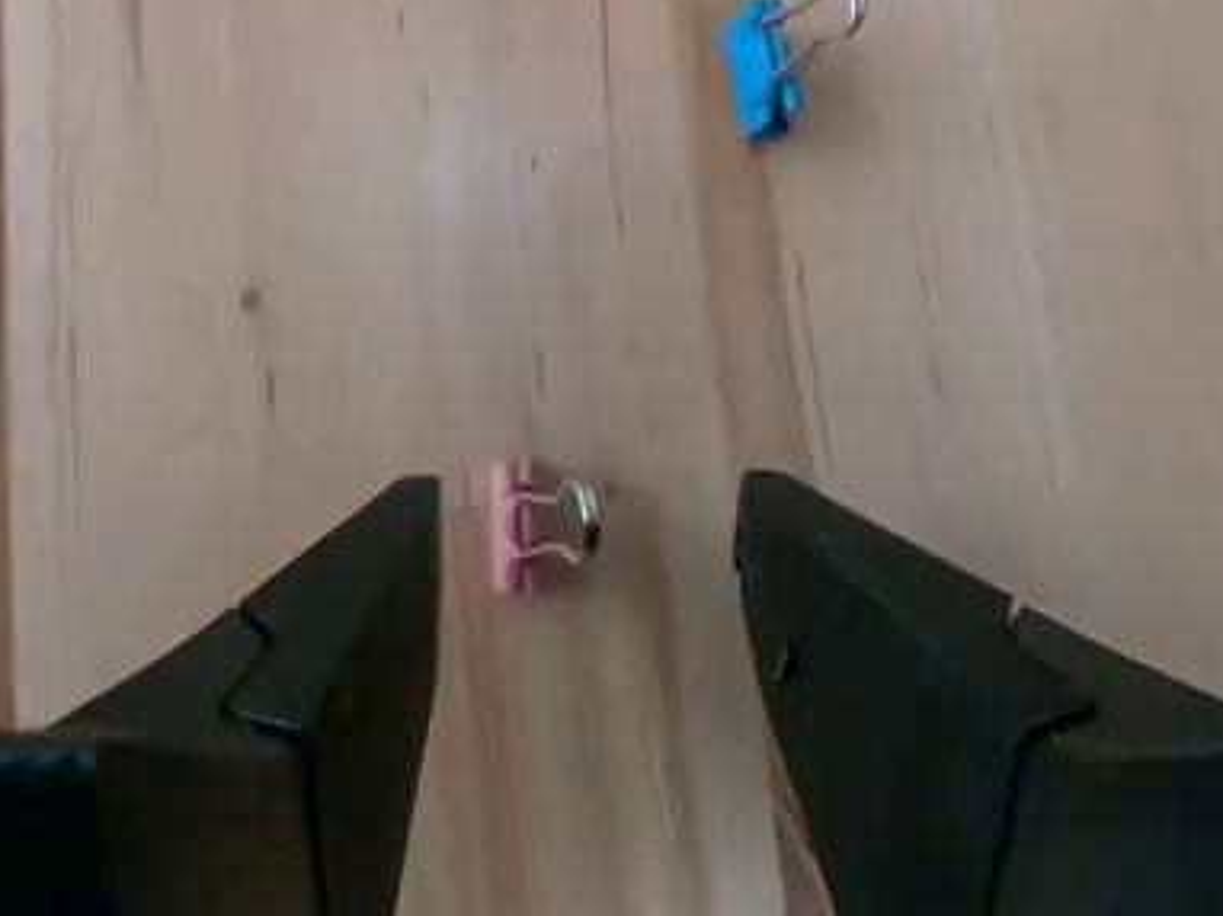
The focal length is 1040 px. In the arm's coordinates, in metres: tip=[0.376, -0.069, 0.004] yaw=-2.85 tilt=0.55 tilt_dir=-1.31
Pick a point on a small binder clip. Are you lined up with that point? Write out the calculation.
Small binder clip: pixel (536, 526)
Spot straight below the gripper: (597, 531)
Gap right in the image ≈ -0.007 m
Gap up in the image ≈ 0.001 m
Image right, in the arm's axes = (cos(yaw), sin(yaw)) = (cos(-2.85), sin(-2.85)) = (-0.958, -0.287)
Image up, in the arm's axes = (-sin(yaw), cos(yaw)) = (0.287, -0.958)
Move = gap right × image right + gap up × image up = -0.007 × (-0.958, -0.287) + 0.001 × (0.287, -0.958) = (0.007, 0.001) m
New position = tip + move = (0.376, -0.069) + (0.007, 0.001) = (0.383, -0.068) m
Distance to move = √(0.007² + 0.001²) = 0.007 m
Lined up (within 0.02 m)? 0.007 < 0.02, so yes
